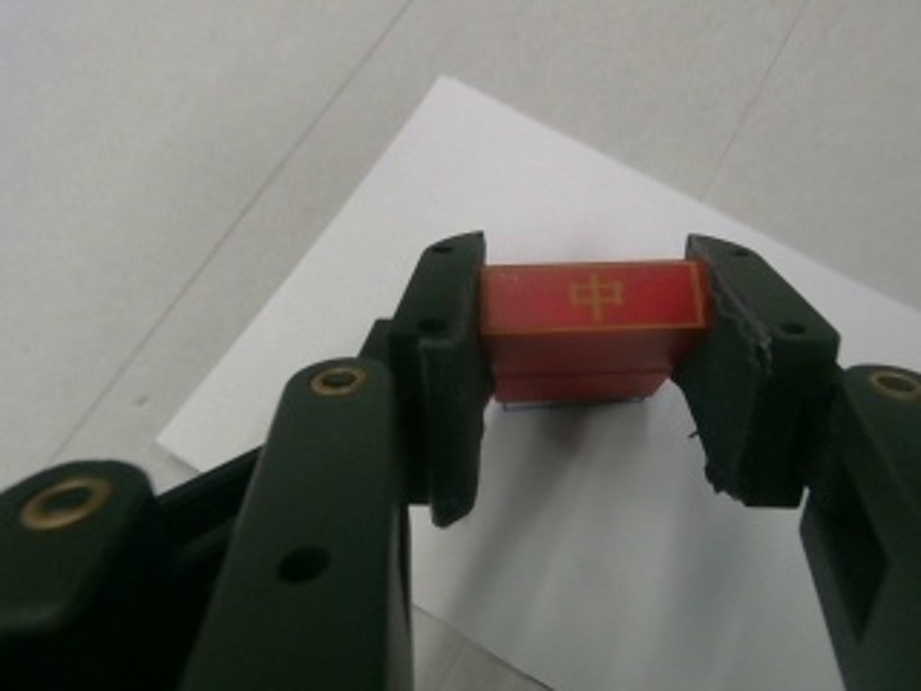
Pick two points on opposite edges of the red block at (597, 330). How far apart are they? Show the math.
Real size ≈ 2.9 cm
Endpoints: (482, 334), (703, 328)
Apparent size = √((703 - 482)² + (334 - 328)²) = 221 px
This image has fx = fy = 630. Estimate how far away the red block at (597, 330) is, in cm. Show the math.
Distance from the camera = focal length · real size / apparent size = 630 · 2.9 / 221 = 8.3 cm
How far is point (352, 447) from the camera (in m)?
0.064
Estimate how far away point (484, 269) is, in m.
0.082
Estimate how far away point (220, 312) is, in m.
0.137
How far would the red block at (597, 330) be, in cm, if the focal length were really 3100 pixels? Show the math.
Distance from the camera = focal length · real size / apparent size = 3100 · 2.9 / 221 = 40.7 cm
